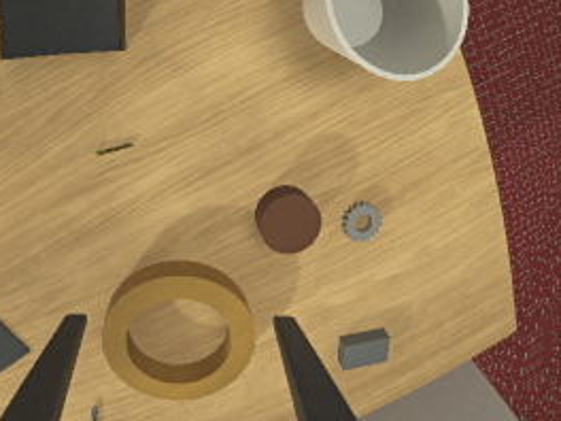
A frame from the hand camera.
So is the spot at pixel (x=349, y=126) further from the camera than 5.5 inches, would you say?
yes
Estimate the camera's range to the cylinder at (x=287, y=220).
11.9 inches
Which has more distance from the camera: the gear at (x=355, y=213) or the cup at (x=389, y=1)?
the gear
